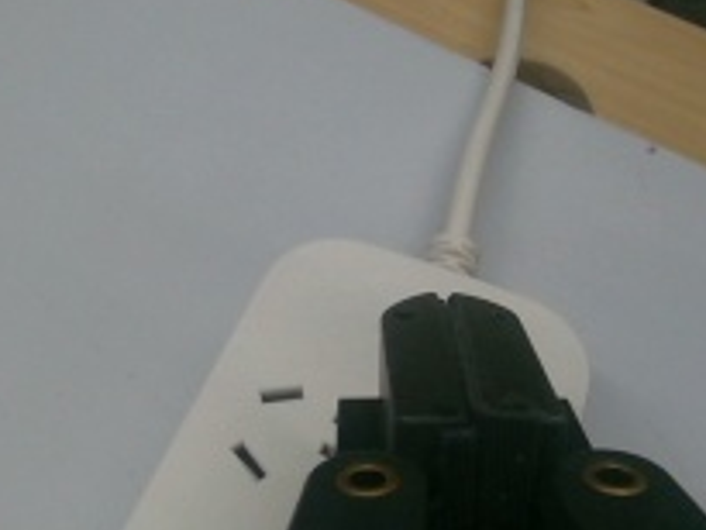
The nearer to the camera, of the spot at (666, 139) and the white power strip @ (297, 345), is the white power strip @ (297, 345).
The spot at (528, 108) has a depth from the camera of twenty-three centimetres.
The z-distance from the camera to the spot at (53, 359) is seventeen centimetres.
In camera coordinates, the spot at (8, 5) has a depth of twenty-four centimetres.
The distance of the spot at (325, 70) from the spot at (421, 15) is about seven centimetres.
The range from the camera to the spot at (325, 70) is twenty-four centimetres.
